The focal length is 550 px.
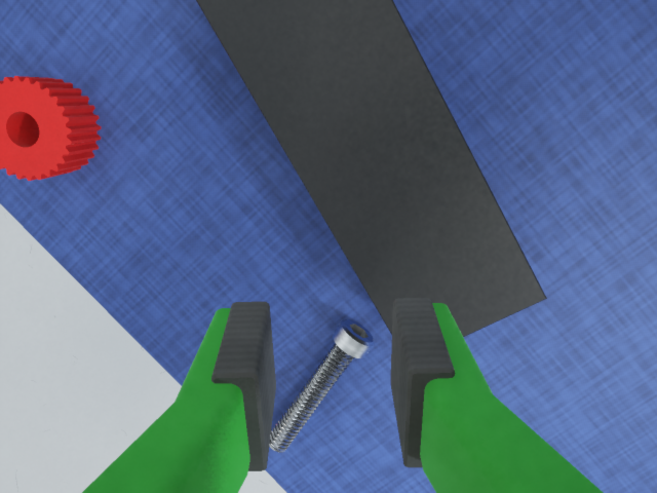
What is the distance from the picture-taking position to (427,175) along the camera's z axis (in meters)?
0.169

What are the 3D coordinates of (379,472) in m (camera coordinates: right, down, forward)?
(0.022, 0.099, 0.241)

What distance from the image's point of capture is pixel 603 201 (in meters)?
0.200

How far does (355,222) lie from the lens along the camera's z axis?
17.5 cm

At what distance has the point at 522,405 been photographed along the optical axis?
0.225m

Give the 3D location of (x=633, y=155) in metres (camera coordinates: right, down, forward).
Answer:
(0.108, -0.032, 0.195)

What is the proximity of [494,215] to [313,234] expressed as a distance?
0.241 ft

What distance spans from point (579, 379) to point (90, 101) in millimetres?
221

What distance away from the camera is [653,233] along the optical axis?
20.1 centimetres

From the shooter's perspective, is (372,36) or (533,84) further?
(533,84)

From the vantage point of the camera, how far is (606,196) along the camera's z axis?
199 mm

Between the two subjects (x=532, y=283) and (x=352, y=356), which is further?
(x=352, y=356)

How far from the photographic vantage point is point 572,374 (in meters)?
0.219

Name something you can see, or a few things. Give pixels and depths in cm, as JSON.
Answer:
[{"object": "block", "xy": [379, 153], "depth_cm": 16.9}, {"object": "gear", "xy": [56, 124], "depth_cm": 19.4}, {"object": "bolt", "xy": [321, 381], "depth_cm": 21.9}]

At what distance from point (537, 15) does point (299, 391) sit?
0.170m

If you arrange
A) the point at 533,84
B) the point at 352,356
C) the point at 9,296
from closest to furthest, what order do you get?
the point at 533,84 → the point at 352,356 → the point at 9,296

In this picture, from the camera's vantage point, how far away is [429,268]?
17.7 centimetres

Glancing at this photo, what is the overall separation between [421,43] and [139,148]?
4.47 inches
